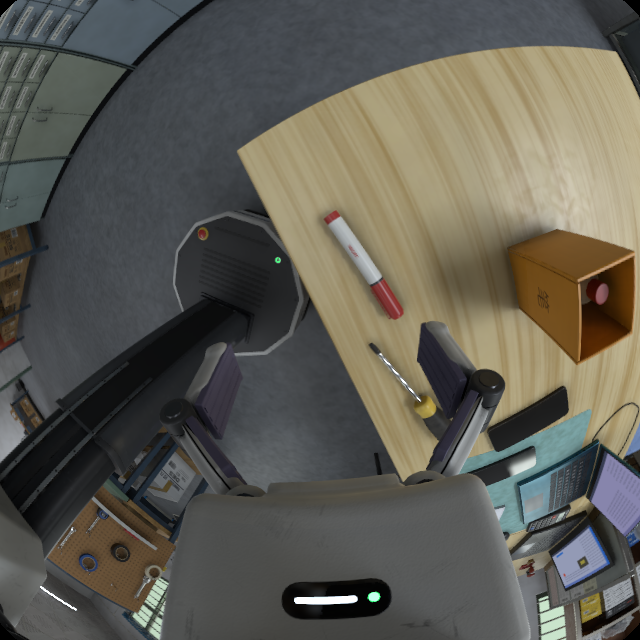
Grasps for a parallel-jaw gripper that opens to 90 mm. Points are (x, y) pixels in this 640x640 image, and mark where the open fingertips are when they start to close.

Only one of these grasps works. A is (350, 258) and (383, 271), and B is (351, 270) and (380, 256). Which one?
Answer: B

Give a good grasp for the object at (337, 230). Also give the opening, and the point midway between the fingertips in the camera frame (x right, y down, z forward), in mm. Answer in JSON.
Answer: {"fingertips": [[352, 273], [381, 255]], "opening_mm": 38, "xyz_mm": [51, -60, 282]}

